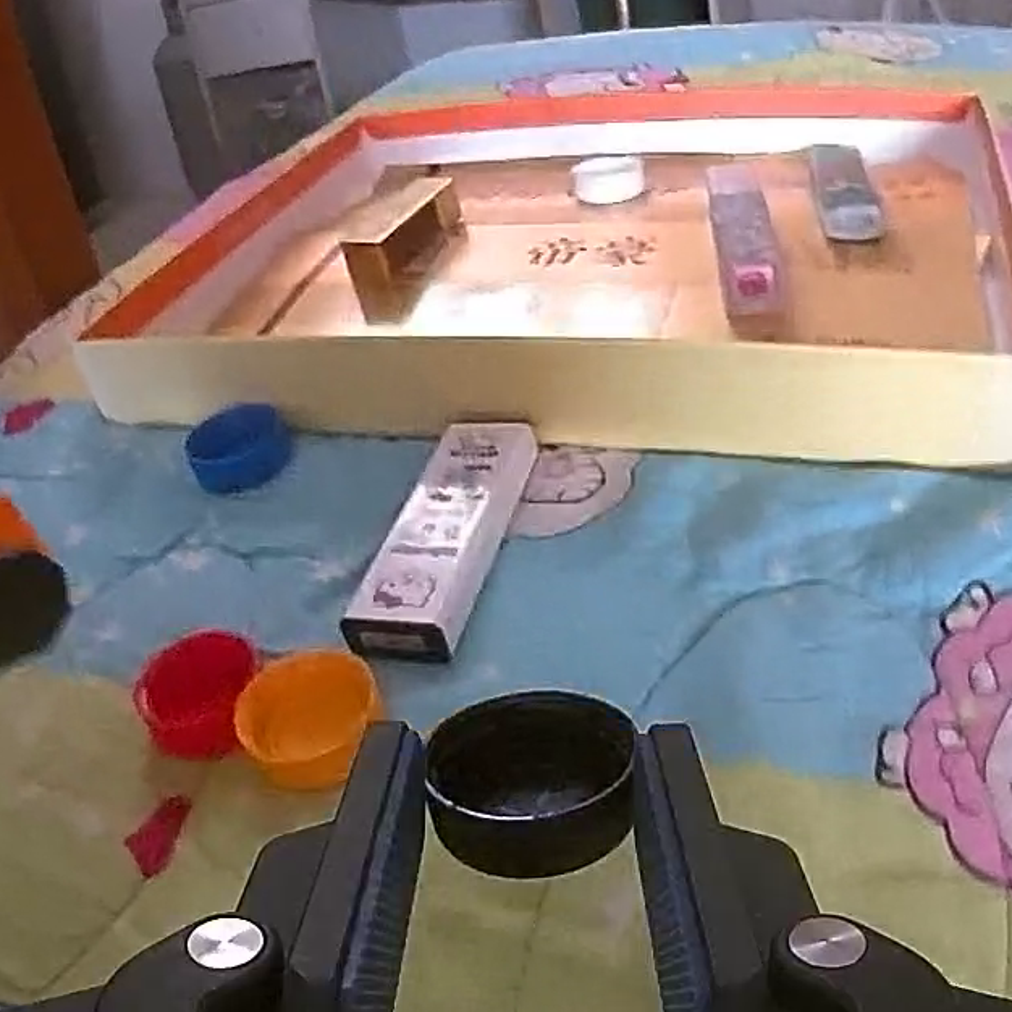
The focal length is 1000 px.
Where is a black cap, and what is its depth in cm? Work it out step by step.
Position in the image: (532, 802)
Endpoints: (531, 691), (531, 880)
Apparent size = 880 - 691 = 189 px
Real size ~ 2.5 cm
Distance = focal length * real size / apparent size = 1000 * 2.5 / 189 = 13.2 cm
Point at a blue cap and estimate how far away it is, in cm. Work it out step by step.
Position in the image: (241, 450)
Endpoints: (191, 475), (289, 425)
Apparent size = sqrt((289 - 191)**2 + (475 - 425)**2) = 110 px
Real size ~ 3.2 cm
Distance = focal length * real size / apparent size = 1000 * 3.2 / 110 = 29.1 cm
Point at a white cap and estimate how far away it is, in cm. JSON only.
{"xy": [608, 180], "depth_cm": 39.7}
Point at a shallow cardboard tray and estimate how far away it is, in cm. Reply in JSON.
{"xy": [556, 398], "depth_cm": 26.3}
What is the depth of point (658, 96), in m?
0.422
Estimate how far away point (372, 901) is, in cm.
8.7
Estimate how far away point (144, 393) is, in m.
0.314
